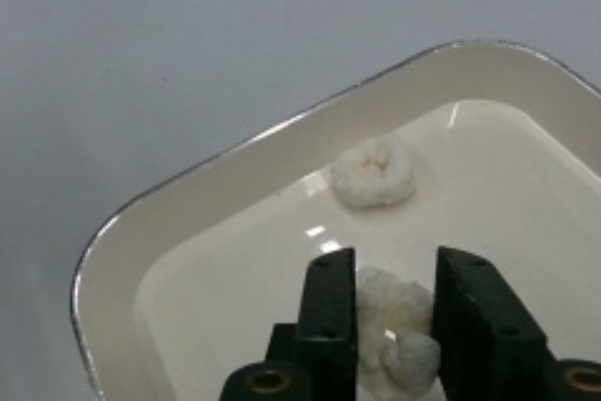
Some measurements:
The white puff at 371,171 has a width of 2.4 centimetres.
